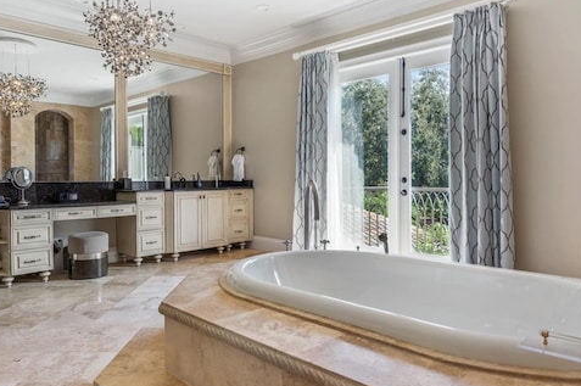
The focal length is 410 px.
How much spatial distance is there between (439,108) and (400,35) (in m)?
0.81

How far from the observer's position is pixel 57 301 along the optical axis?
10.5ft

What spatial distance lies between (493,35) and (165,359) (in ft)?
10.5

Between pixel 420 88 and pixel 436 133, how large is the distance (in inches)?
18.1

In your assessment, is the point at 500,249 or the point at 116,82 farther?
the point at 116,82

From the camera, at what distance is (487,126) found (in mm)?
3226

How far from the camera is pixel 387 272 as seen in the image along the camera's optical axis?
99.7 inches

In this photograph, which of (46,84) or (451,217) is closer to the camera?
(451,217)

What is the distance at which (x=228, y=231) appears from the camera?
526 centimetres

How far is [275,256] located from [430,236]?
6.04ft

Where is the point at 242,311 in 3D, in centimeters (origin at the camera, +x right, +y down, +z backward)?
(-18, 45, -159)

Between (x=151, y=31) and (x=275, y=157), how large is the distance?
2258 mm

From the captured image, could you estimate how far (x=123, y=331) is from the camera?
2.57m

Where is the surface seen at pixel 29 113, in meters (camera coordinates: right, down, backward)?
(-2.61, -0.79, -4.00)

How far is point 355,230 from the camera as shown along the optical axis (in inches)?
173

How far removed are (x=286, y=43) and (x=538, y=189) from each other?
3185 millimetres

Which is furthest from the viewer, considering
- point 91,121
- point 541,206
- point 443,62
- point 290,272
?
point 91,121

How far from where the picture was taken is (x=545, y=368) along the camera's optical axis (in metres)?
1.10

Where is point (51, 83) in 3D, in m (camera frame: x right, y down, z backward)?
(-2.47, -1.14, -4.15)

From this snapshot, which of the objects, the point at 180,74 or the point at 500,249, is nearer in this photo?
the point at 500,249

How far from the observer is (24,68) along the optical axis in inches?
156

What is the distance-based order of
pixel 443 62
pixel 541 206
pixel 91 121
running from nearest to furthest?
pixel 541 206, pixel 443 62, pixel 91 121

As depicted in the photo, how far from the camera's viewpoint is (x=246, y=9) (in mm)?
4243
